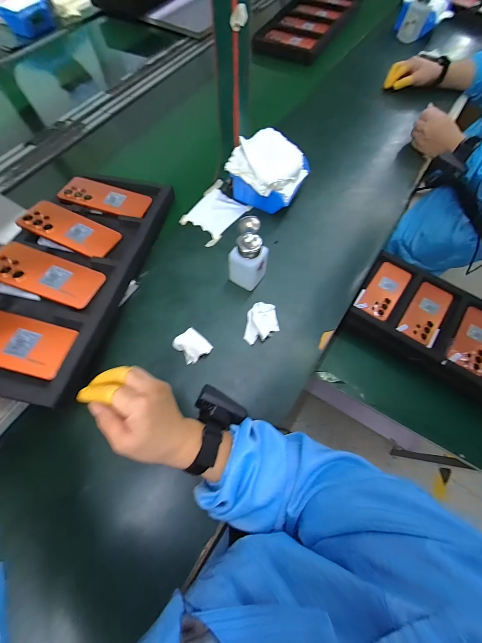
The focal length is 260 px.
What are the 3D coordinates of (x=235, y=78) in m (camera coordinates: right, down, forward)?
(-0.010, -0.401, 0.421)

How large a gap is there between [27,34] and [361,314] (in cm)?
143.1

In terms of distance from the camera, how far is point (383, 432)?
3.247 feet

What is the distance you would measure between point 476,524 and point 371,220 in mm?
1285

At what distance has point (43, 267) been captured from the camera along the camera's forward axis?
42.3 centimetres

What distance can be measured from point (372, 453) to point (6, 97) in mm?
1963

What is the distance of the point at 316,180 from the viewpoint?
2.027ft

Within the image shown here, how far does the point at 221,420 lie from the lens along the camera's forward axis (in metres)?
0.337

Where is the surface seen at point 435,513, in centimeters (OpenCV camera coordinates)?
(17.1, 16.8, 22.4)

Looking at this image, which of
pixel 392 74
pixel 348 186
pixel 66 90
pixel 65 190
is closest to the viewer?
pixel 65 190

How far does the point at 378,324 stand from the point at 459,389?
0.822 feet

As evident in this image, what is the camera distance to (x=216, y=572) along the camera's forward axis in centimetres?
27.4

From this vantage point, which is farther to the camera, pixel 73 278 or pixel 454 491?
pixel 454 491

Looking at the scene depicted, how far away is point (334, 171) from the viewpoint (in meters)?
0.613

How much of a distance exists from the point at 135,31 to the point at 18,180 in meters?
0.840

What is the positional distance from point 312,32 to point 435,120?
61.9 centimetres

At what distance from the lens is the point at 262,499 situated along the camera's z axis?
0.982 ft

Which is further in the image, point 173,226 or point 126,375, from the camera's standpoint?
point 173,226

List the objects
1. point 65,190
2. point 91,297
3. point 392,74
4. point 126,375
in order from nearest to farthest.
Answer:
point 126,375 < point 91,297 < point 65,190 < point 392,74

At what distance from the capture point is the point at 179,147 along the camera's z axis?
692mm

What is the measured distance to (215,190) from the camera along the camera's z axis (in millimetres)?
576

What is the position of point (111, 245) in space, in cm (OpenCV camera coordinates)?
(-24.2, -14.2, 47.8)

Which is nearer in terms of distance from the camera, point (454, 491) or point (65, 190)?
point (65, 190)
